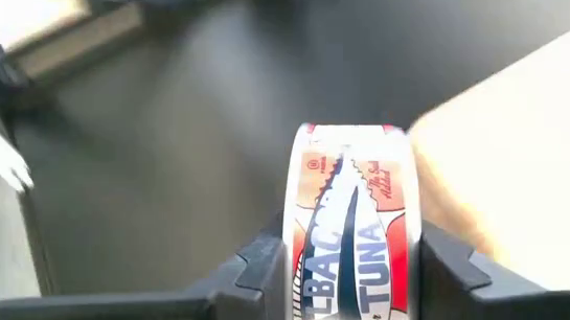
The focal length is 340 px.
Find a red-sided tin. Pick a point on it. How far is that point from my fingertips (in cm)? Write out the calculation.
Where the fingertips would meet: at (348, 223), depth ~ 10.9 cm
Red-sided tin: at (352, 213), depth ~ 8.6 cm
Ahead = object depth - fingertip depth = 8.6 - 10.9 = -2.3 cm
Right of the fingertips ~ -0.1 cm
Down from the fingertips ~ -0.6 cm
Straight-line distance = sqrt(ahead**2 + right**2 + down**2) = sqrt((-2.3)**2 + (-0.1)**2 + (-0.6)**2) = 2.4 cm
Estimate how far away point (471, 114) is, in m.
0.189
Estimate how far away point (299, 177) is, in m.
0.092
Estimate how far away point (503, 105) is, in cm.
18.9
